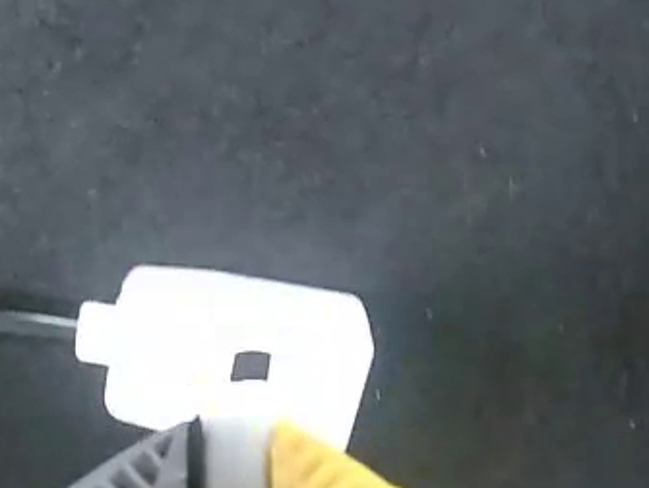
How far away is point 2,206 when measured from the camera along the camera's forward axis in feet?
0.556

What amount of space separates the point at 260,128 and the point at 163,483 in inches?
3.19

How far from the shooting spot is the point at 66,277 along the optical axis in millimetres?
176

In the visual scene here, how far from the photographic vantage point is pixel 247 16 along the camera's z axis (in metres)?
0.165

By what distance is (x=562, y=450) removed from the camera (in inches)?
8.41

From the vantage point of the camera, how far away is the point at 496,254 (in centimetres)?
19.1

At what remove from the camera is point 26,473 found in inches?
7.52

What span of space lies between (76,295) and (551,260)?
10.1cm

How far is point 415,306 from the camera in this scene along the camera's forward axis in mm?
193

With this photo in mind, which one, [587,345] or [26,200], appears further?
[587,345]

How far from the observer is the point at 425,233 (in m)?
0.187

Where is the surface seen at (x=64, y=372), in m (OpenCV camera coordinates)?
(-0.055, 0.027, 0.184)

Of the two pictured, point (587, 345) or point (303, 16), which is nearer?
point (303, 16)

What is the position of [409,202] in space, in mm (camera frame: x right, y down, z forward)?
(17, -8, 184)

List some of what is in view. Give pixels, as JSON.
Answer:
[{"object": "white outlet block", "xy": [229, 366]}]

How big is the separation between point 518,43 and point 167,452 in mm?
104

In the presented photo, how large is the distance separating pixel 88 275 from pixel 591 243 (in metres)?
0.107
